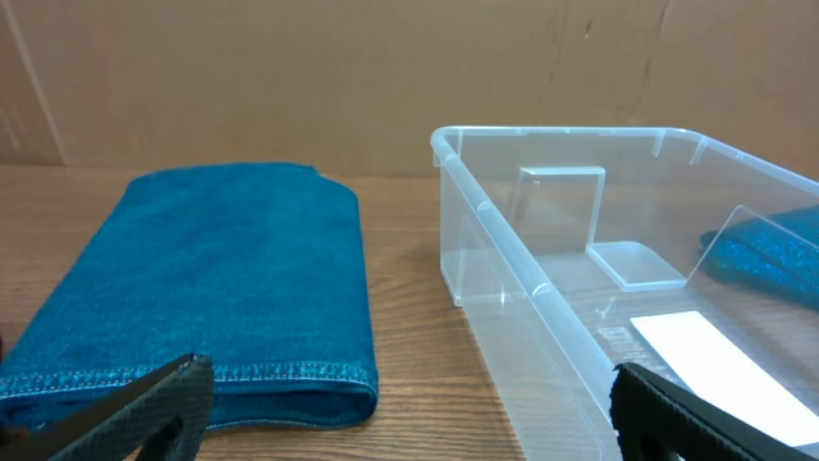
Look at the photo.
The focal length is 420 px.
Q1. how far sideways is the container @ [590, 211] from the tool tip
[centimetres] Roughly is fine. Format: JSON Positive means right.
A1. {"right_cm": 19}

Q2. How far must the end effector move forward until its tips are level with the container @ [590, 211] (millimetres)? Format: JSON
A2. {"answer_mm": 332}

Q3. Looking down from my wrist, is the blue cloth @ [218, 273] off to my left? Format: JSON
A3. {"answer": true}

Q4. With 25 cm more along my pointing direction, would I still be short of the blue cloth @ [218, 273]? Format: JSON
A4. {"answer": false}

